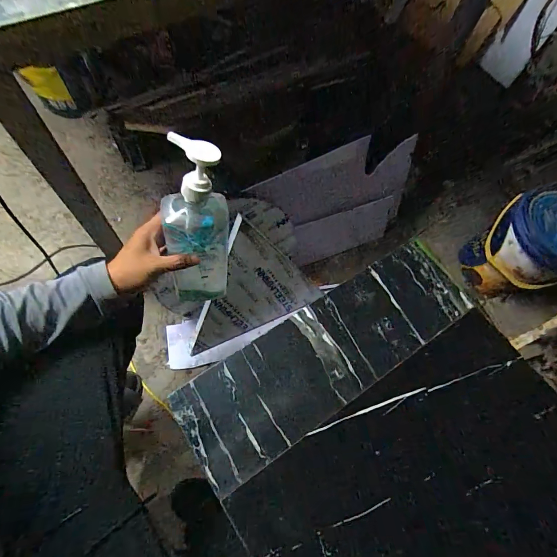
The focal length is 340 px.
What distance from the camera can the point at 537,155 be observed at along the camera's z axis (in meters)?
1.241

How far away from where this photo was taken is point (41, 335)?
16.01 inches

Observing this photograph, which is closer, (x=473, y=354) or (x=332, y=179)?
(x=473, y=354)

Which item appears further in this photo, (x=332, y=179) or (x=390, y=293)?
(x=332, y=179)

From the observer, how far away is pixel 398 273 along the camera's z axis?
494mm

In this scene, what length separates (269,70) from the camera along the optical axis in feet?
2.275

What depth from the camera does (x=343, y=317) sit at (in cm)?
45.5

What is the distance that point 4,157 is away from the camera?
1174 millimetres

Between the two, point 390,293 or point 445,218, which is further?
point 445,218

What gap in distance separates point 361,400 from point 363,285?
0.159m

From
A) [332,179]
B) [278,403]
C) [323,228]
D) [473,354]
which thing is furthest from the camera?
[323,228]

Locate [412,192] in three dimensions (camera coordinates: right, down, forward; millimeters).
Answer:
(590, -373, 1532)

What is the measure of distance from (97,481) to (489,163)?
5.181 feet

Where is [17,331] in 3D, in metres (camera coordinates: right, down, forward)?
(-0.314, 0.065, 0.394)

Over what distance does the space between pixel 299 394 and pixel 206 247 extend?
9.18 inches

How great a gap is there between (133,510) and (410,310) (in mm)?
445

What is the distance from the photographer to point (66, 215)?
1129 millimetres

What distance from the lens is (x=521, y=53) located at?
5.330 feet

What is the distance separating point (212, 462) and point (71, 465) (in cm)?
18.8

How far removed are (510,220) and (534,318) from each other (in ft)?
1.116

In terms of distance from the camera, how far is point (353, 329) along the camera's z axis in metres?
0.451

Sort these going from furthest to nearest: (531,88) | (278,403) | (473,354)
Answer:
(531,88) → (473,354) → (278,403)

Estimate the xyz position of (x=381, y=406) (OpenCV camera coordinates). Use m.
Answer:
(0.124, 0.157, 0.407)
